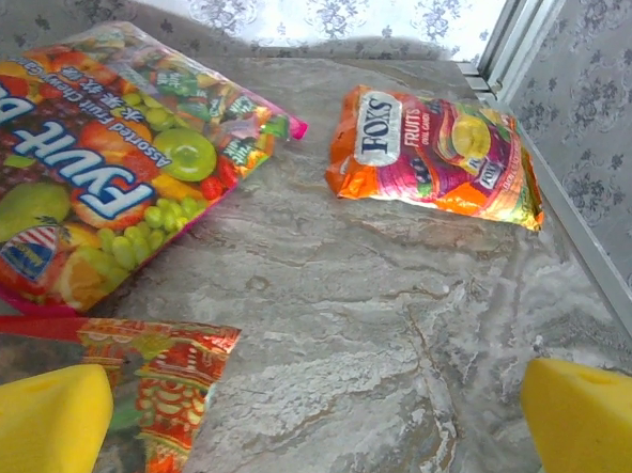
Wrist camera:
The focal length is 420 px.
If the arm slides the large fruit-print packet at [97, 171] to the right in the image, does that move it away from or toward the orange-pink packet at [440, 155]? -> toward
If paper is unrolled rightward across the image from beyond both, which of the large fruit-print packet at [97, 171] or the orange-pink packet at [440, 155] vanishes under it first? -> the large fruit-print packet
